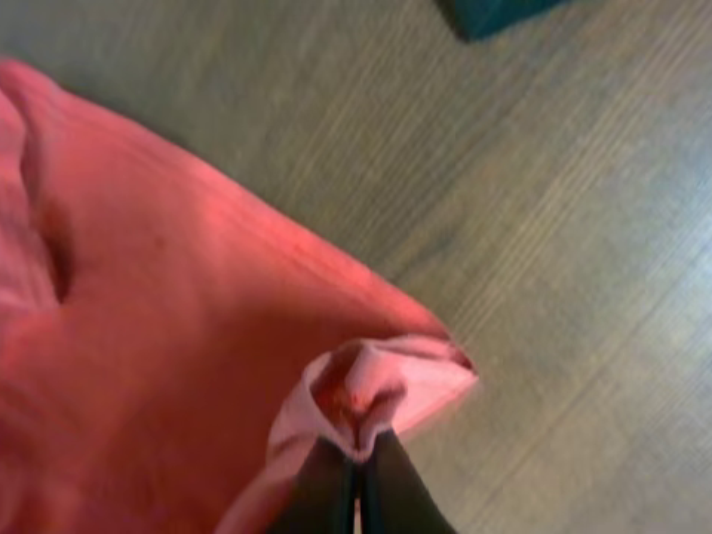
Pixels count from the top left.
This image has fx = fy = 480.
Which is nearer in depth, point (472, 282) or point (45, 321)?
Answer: Point (472, 282)
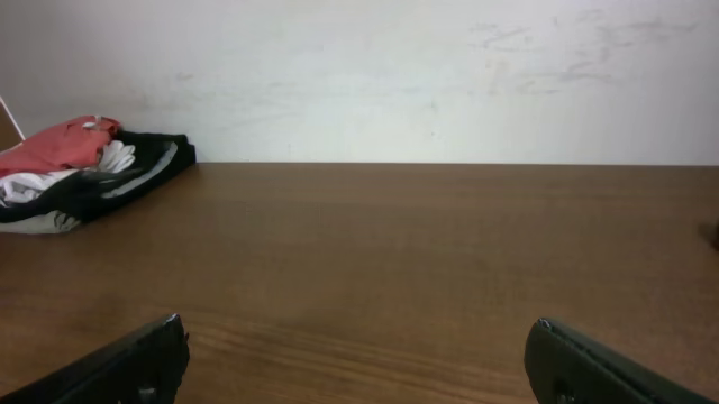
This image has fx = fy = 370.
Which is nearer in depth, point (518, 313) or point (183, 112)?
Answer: Point (518, 313)
